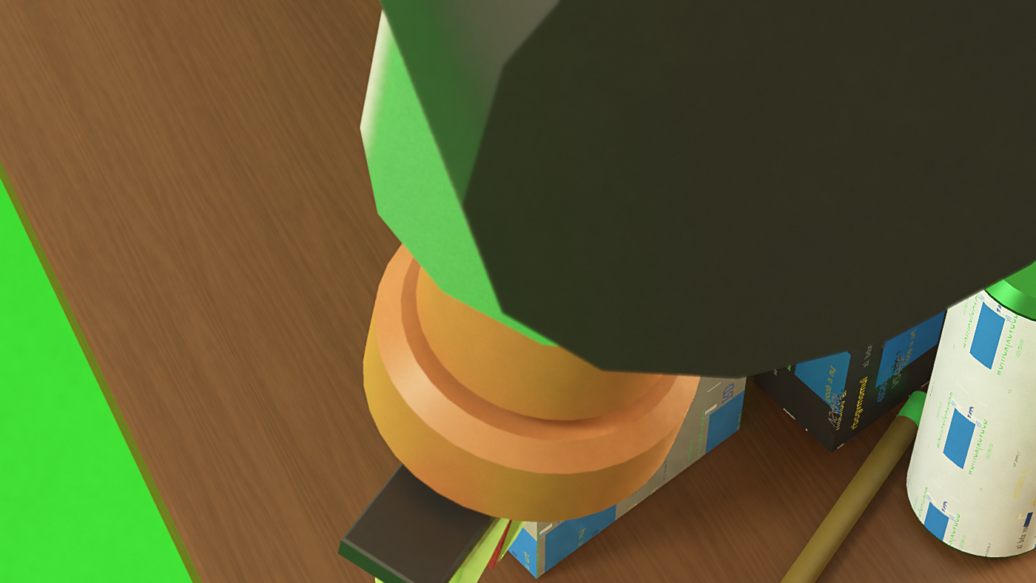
Q1. Which is closer to the camera if you compare the spot at (900, 356) and the spot at (752, 75)?
A1. The spot at (752, 75).

Q2. What's the distance to the spot at (794, 369) from the camera position?
A2. 738 mm.

Q3. What's the depth of the spot at (351, 572) in this frame?
A3. 719 mm.

Q4. Does the spot at (385, 456) or the spot at (693, 228) sit farther from the camera?
A4. The spot at (385, 456).

Q5. Depth reading at the spot at (525, 75)?
A5. 240 mm.

